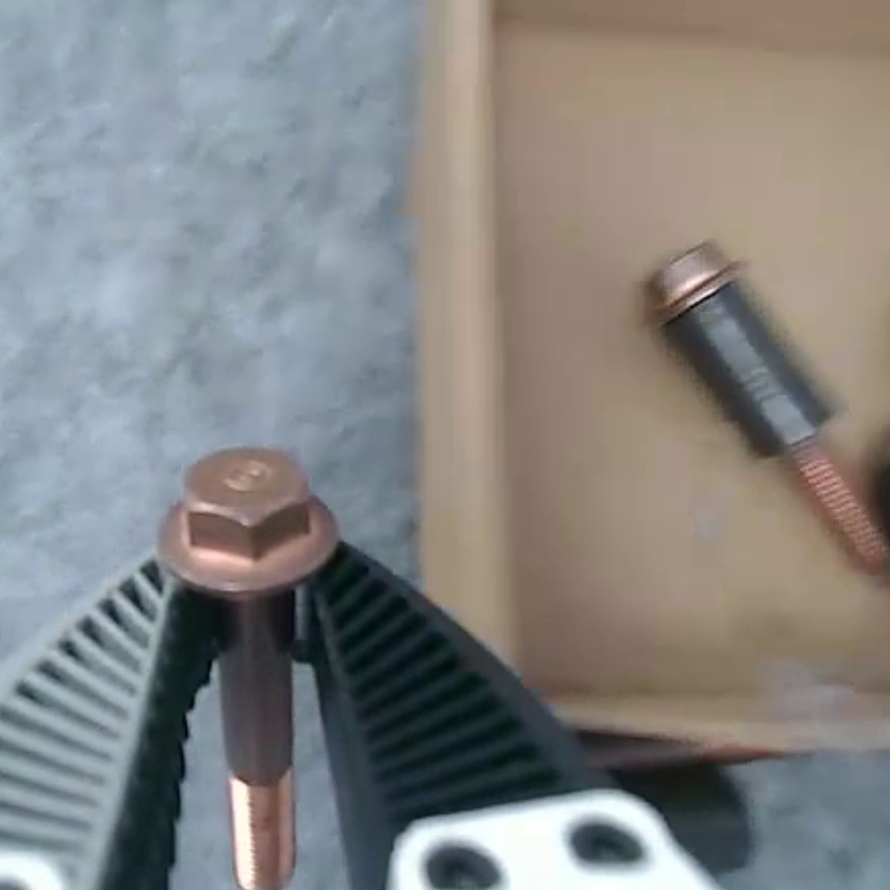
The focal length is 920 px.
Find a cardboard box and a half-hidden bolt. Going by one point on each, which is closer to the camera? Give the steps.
Cardboard box: at (628, 108), depth ≈ 19.5 cm
Half-hidden bolt: at (701, 306), depth ≈ 17.4 cm
Depths: 17.4 < 19.5
Closer: half-hidden bolt
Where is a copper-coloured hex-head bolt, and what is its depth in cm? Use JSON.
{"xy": [249, 534], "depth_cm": 10.3}
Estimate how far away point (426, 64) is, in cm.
18.4
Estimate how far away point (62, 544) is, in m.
0.166
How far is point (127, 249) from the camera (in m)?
0.181
